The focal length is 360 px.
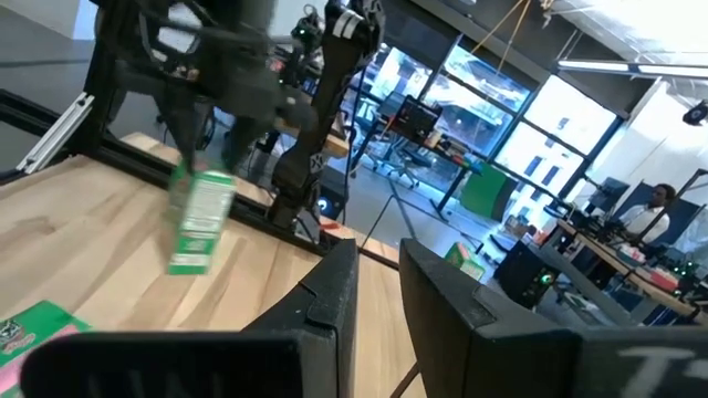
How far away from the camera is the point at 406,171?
4.405 m

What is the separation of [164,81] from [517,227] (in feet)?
15.335

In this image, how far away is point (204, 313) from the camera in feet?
1.487

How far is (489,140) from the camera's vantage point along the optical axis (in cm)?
459.3

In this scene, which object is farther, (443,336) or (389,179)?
(389,179)

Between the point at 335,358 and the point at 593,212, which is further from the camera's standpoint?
the point at 593,212

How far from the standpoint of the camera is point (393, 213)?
145.27 inches

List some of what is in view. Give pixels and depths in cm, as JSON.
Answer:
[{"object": "person", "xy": [658, 210], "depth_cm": 338.5}]

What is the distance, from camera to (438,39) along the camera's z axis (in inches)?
167.59

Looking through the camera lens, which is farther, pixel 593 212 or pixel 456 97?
pixel 456 97

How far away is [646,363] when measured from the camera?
0.118ft

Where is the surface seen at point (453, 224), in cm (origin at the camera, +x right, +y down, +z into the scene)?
(117.7, 33.7, 425.3)

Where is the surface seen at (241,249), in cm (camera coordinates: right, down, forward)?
(-18.6, 8.9, 61.0)

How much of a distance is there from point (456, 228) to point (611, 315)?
5.836 ft

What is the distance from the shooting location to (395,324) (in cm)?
55.8

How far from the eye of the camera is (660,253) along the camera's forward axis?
3.174m

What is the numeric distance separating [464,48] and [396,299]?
4.313 m

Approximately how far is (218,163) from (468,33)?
451.8cm
